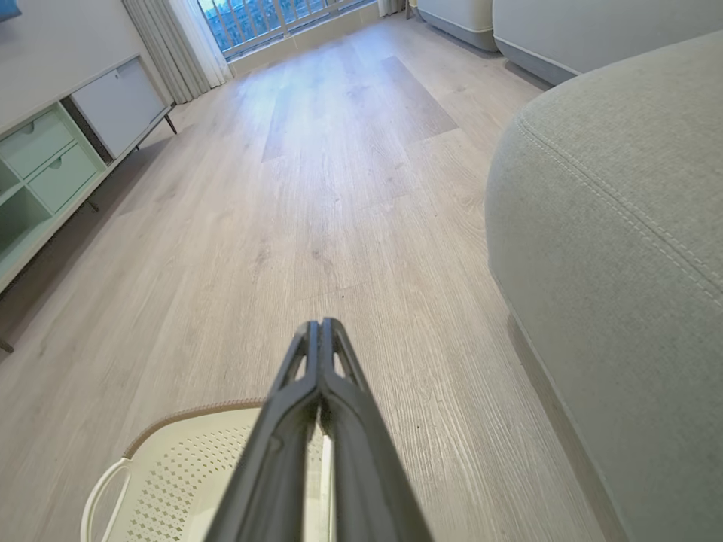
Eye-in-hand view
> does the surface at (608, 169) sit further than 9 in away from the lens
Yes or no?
Yes.
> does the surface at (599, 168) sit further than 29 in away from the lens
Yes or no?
No.
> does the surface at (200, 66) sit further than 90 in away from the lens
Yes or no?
Yes.
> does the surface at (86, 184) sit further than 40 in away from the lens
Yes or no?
Yes.
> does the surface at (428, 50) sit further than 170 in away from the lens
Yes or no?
No.
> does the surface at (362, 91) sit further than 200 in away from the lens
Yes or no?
No.
